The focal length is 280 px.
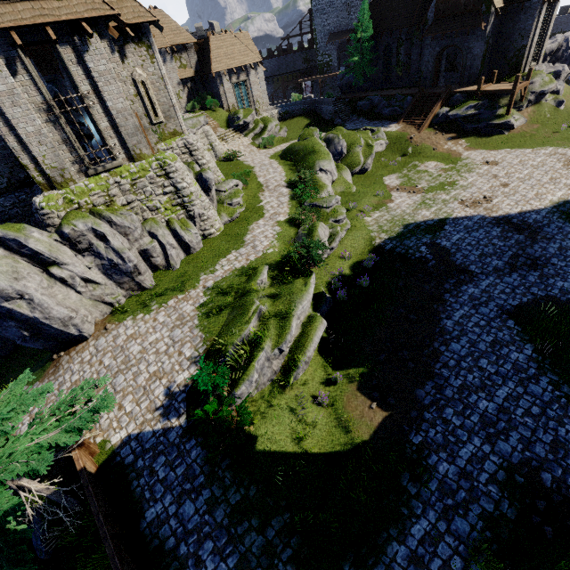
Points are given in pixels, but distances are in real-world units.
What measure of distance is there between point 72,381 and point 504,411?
1697 cm

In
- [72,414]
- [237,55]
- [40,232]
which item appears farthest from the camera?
[237,55]

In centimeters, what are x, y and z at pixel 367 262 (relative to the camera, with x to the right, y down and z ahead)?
(486, -134, 1680)

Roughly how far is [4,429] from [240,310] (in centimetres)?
765

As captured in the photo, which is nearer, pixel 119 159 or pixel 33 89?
pixel 33 89

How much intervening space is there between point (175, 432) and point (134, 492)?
196 cm

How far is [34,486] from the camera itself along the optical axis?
787 centimetres

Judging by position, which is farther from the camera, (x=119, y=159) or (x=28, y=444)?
(x=119, y=159)

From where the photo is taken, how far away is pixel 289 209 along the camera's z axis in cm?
1959

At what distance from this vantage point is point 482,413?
32.4ft

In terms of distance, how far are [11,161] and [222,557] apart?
19518 mm

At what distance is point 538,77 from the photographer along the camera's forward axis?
91.8 feet

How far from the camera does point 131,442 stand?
10.0m

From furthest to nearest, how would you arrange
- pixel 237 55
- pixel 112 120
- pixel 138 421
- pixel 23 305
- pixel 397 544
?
pixel 237 55 > pixel 112 120 > pixel 23 305 > pixel 138 421 > pixel 397 544

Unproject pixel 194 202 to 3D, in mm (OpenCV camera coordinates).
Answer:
(-5387, -4910, 16984)

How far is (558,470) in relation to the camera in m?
8.41

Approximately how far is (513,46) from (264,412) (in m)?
41.3

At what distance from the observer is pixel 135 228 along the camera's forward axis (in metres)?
14.8

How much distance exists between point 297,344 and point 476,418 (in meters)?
6.80

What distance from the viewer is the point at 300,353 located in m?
11.8

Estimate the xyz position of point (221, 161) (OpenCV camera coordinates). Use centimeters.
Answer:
(-611, -1184, 2736)

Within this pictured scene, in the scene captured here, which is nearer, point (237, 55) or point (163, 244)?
point (163, 244)

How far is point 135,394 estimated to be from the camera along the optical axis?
1105cm
